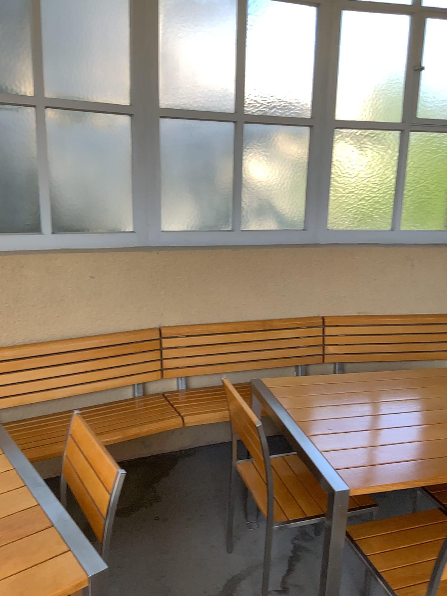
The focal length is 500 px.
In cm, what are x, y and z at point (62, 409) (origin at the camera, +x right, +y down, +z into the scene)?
(-87, 64, 270)

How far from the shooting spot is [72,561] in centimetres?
119

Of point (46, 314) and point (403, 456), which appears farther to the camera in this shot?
point (46, 314)

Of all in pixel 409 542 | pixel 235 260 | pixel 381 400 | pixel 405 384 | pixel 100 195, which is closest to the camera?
pixel 409 542

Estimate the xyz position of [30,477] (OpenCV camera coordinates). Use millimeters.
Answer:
(-472, 456, 1219)

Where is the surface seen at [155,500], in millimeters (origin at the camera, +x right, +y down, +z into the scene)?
(-348, 1093, 2596)

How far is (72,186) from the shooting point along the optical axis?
2.73 meters

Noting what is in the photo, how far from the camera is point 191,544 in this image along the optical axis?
2291mm

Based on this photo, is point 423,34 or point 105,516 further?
point 423,34

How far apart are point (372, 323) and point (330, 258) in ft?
1.72

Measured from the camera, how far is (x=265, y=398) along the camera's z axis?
2.17m

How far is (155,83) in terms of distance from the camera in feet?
9.12

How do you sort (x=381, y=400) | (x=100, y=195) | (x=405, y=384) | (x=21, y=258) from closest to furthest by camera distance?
(x=381, y=400), (x=405, y=384), (x=21, y=258), (x=100, y=195)

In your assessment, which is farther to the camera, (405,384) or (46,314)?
(46,314)

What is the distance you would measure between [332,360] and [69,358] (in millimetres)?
1651

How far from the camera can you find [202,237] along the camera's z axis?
2.99 meters

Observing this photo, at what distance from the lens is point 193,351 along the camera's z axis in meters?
2.96

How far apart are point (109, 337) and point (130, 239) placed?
0.57 metres

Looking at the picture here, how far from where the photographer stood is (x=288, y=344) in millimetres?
3166

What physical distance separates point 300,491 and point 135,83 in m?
2.24

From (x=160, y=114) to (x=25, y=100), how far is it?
0.72 meters

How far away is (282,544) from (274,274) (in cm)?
152

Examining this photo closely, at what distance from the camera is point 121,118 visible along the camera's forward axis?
2.79 metres
